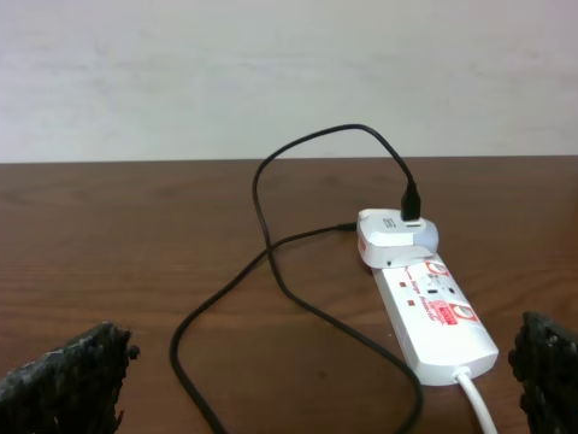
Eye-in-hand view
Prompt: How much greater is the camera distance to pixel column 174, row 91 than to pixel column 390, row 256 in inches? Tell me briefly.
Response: 8.8 inches behind.

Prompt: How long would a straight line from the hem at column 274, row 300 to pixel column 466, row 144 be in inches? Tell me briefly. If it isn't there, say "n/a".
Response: n/a

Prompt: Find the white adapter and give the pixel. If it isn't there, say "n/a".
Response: column 391, row 233

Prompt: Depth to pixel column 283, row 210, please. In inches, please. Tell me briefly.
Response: Looks like 19.2 inches.

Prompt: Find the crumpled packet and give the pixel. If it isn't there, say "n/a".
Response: n/a

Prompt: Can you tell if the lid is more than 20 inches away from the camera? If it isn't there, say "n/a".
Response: n/a

